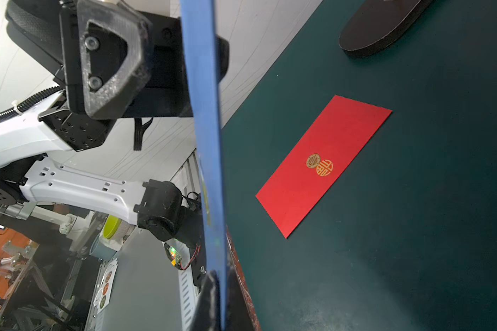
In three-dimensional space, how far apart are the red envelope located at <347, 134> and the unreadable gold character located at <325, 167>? 4.8 centimetres
